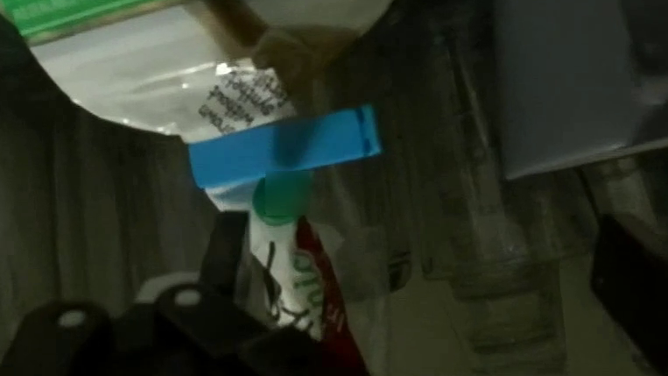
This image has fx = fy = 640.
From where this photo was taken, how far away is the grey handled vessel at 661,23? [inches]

6.5 inches

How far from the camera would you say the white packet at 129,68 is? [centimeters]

15.7 centimeters

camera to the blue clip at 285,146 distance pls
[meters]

0.165 meters

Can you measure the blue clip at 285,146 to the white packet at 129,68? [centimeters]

4.4 centimeters

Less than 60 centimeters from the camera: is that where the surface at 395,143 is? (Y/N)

Y

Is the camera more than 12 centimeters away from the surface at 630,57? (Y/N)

Y

